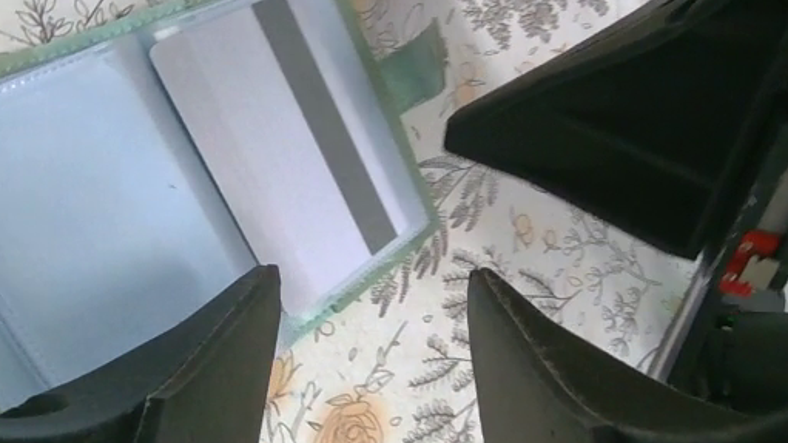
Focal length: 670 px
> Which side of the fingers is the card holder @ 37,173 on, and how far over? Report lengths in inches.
Left by 3.0 inches.
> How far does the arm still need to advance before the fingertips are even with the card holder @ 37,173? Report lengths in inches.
0.8 inches.
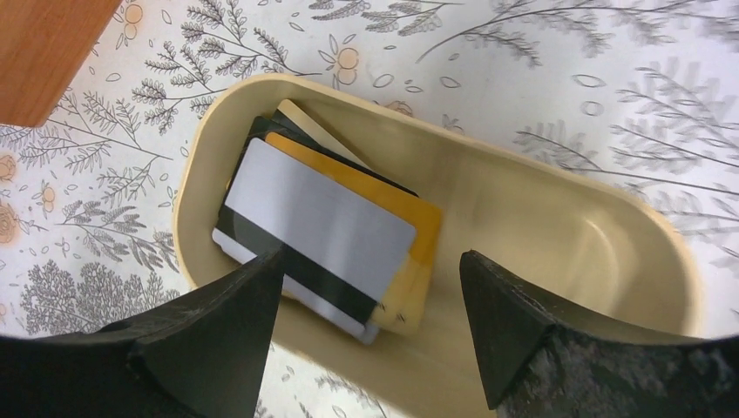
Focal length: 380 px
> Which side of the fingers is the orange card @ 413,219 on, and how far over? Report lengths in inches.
Right by 0.7 inches.
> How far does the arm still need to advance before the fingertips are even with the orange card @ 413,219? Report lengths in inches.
0.5 inches.
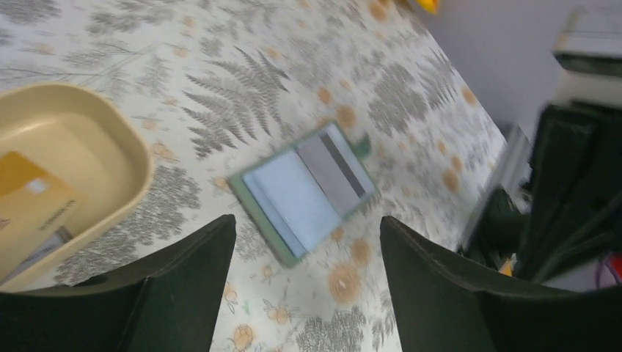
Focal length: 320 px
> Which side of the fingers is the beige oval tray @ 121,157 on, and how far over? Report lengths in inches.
Left by 5.9 inches.
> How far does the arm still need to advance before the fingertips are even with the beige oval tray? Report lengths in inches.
3.6 inches.
